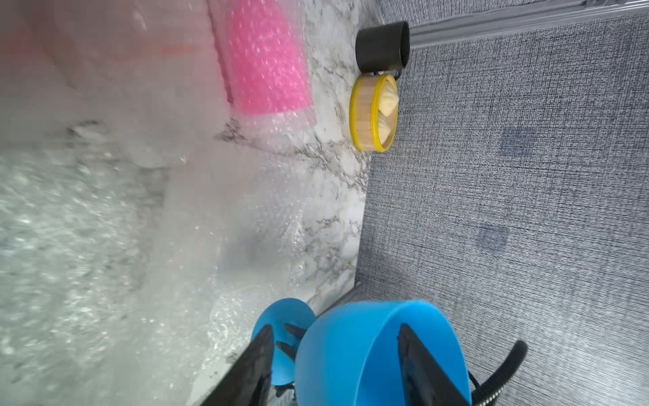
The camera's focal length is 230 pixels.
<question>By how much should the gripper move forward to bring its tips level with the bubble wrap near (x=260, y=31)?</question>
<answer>approx. 18.2 cm</answer>
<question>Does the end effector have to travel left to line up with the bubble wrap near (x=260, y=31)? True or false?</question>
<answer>true</answer>
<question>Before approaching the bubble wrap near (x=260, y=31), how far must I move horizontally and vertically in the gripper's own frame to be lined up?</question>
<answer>6.3 cm to the left, 12.7 cm up</answer>
